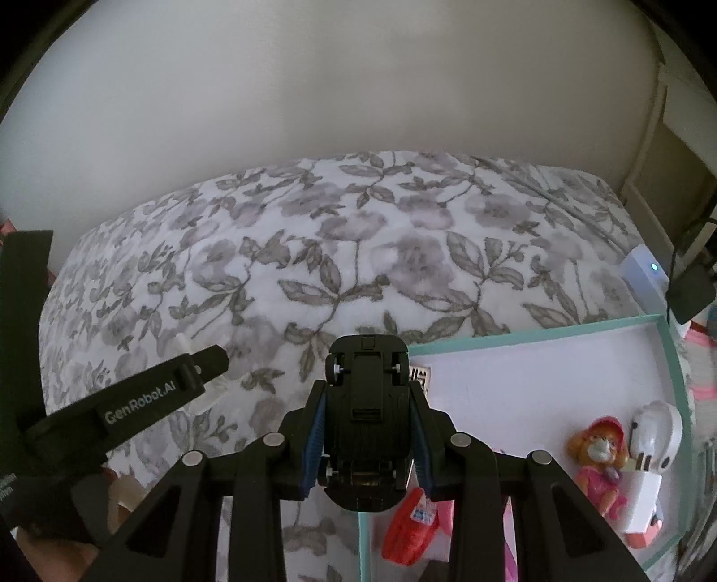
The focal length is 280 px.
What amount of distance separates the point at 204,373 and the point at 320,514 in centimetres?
11.8

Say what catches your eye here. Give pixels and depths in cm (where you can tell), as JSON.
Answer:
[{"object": "pink doll", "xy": [601, 457]}, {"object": "white gadget", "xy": [654, 438]}, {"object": "black toy car", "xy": [368, 358], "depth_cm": 10.9}, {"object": "patterned tile", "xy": [421, 376]}]

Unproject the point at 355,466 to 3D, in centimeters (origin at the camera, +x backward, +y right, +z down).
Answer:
(-9.4, -0.3, 5.7)

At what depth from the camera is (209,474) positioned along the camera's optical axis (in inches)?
2.42

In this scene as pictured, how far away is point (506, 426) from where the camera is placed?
157 millimetres

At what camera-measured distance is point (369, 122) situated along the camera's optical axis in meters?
0.33

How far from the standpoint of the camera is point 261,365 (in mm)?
205

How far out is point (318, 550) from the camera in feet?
0.44

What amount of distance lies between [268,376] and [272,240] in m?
0.15

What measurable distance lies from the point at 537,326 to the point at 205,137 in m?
0.53

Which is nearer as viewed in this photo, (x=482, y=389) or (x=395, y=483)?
(x=395, y=483)

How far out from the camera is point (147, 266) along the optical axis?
295 mm

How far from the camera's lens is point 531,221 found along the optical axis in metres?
0.24

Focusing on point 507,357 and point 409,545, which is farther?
point 507,357

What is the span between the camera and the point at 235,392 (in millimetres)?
196

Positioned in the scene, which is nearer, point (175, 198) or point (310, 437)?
point (310, 437)

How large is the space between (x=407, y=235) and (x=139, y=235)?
445 millimetres

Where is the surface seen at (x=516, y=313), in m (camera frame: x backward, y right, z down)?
(-0.199, 0.124, -0.002)
